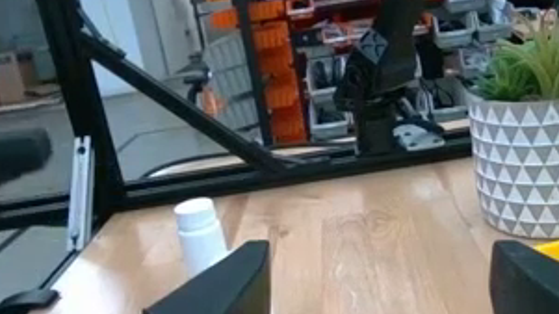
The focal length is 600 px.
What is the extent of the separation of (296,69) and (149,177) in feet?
5.859

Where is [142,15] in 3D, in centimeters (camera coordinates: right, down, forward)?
(-114.4, -119.0, 515.1)

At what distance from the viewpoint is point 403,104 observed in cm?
81.1

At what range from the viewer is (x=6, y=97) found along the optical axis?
16.835 feet

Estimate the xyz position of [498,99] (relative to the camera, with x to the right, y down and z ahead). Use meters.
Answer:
(0.195, -0.051, 0.518)

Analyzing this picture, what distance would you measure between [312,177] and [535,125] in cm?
35.2

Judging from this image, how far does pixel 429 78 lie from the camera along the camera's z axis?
2.164 m

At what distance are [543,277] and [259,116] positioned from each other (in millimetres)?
2595

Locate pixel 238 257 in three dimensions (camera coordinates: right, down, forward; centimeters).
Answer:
(-0.6, 1.6, 9.6)

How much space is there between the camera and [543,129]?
0.480 meters

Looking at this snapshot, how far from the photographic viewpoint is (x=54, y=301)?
0.588 metres

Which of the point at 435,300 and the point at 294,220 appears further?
the point at 294,220

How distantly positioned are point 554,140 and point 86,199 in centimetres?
53.5

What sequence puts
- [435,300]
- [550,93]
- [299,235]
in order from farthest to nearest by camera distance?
[299,235]
[550,93]
[435,300]

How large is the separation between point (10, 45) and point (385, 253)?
5142mm

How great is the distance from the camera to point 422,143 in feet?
2.553

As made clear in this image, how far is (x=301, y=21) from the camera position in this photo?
8.111ft

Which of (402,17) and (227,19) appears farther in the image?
(227,19)

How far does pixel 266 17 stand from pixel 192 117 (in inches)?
70.78

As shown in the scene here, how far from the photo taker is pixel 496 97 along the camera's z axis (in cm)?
51.9

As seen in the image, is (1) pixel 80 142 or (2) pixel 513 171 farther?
(1) pixel 80 142

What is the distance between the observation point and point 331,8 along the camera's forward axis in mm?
2388

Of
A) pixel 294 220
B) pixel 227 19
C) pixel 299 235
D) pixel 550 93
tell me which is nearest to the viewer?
pixel 550 93
